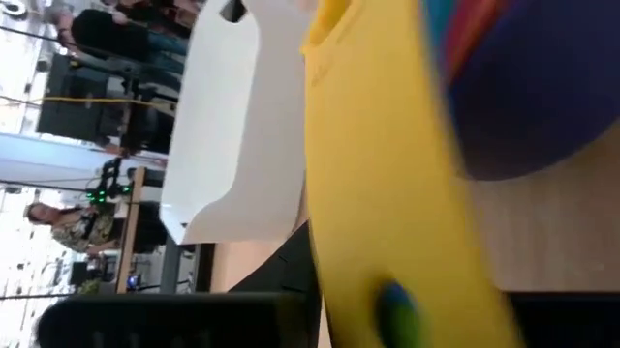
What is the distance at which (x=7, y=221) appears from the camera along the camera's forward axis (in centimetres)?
272.5

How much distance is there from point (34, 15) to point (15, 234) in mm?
1927

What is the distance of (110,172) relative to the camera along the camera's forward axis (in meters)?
2.95

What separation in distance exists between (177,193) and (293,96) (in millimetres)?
159

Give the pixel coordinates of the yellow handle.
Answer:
(387, 194)

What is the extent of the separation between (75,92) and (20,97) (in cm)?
49.9

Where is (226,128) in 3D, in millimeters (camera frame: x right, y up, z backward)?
(-96, 55, -349)

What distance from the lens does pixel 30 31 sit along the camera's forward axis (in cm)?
270.6

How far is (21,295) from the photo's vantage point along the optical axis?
277.7cm

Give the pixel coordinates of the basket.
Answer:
(233,136)

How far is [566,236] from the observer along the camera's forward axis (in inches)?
3.63

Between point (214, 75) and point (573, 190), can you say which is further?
point (214, 75)

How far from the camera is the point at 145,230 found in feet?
9.49

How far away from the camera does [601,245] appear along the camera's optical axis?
8.6 cm

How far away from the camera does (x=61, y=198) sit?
288.4 centimetres

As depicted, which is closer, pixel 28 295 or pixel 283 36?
pixel 283 36

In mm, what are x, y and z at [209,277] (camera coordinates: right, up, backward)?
(-123, -121, -373)

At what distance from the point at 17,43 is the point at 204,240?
12.068 ft
